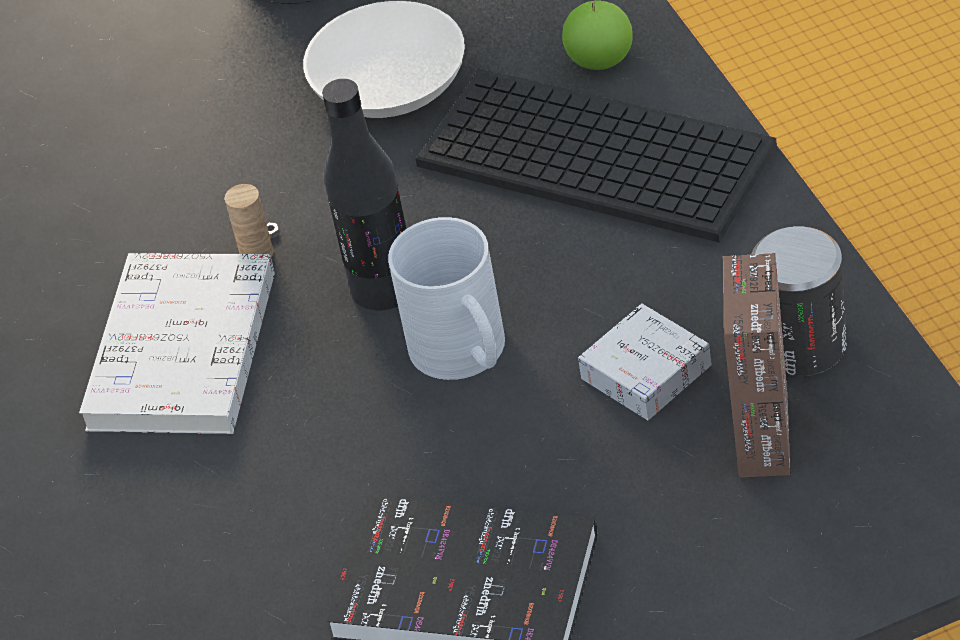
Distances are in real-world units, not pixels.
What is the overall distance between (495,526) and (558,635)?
12.4 centimetres

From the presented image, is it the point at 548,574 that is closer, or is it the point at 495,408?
the point at 548,574

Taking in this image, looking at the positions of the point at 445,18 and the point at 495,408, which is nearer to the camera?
the point at 495,408

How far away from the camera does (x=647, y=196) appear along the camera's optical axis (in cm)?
258.1

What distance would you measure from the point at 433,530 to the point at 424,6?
0.633 meters

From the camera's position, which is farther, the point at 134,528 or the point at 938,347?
the point at 938,347

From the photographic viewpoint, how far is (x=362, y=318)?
8.355 feet

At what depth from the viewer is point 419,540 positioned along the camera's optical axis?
2334 mm

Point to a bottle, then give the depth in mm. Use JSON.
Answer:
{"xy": [361, 198], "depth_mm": 2454}

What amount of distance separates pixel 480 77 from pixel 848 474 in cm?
58.8

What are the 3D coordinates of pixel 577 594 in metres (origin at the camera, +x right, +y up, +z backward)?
(0.077, -0.216, -2.294)

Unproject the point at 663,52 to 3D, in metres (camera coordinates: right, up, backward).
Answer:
(0.172, 0.251, -2.736)

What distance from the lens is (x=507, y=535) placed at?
2.325 meters

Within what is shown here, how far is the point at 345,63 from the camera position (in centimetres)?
277.2

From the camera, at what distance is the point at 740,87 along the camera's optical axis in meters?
3.919

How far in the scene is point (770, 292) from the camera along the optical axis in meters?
2.266

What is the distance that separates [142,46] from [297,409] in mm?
528

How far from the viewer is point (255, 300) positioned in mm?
2546

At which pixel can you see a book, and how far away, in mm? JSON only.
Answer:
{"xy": [178, 343], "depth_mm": 2522}
